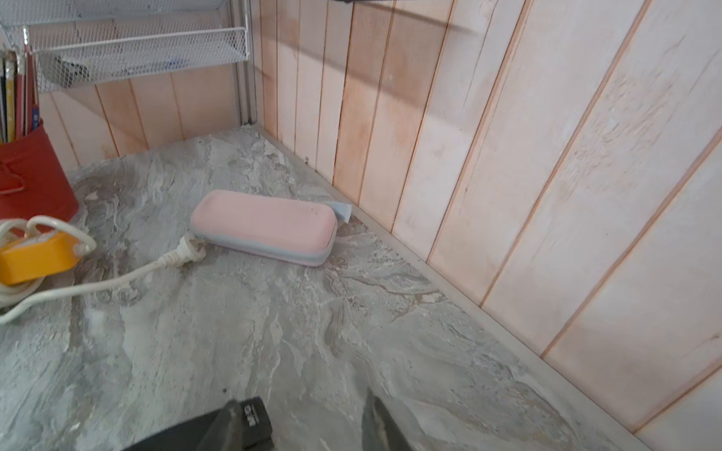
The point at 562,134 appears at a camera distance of 30.5 cm.
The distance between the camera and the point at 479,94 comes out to 34.4 cm.
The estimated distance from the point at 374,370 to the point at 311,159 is 37.6 cm.
